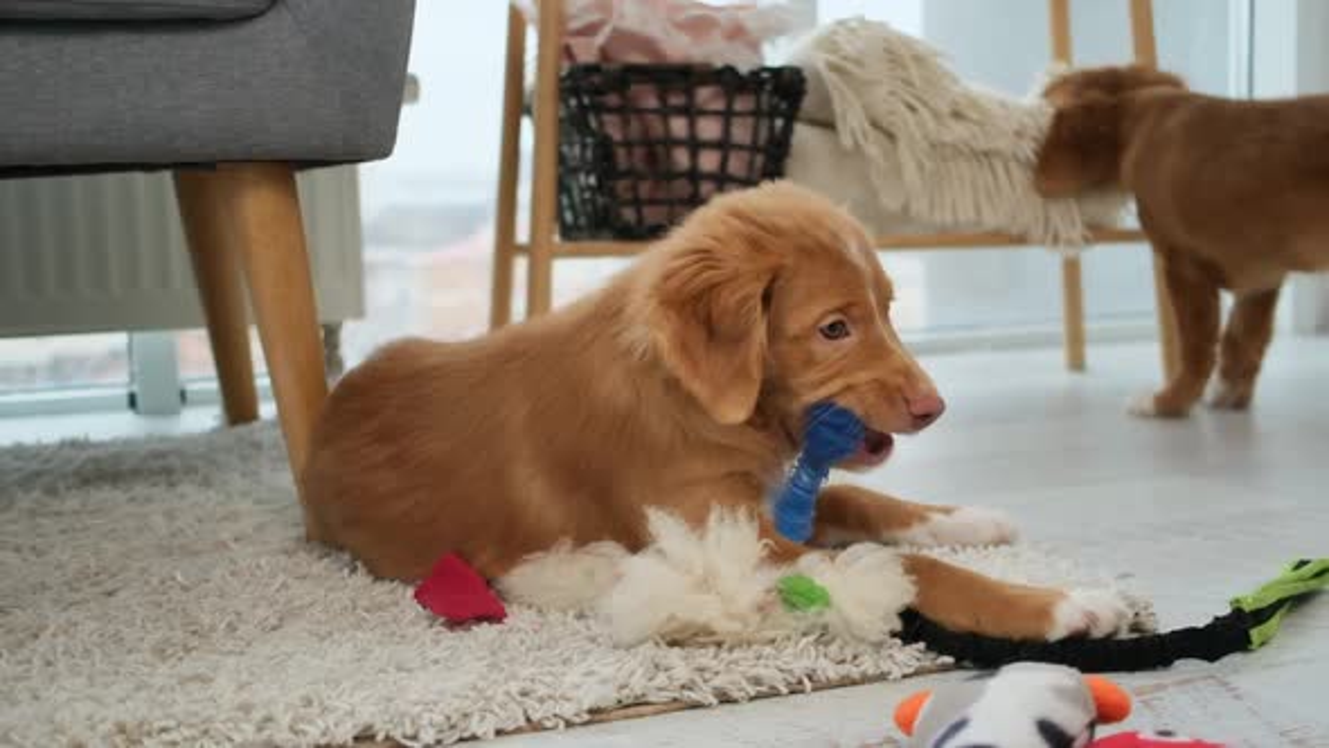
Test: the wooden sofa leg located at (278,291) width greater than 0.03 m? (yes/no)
Yes

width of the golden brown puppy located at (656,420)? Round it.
0.2 m

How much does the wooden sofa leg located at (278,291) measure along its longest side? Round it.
0.3 m

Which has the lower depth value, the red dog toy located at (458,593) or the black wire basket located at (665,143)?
The red dog toy

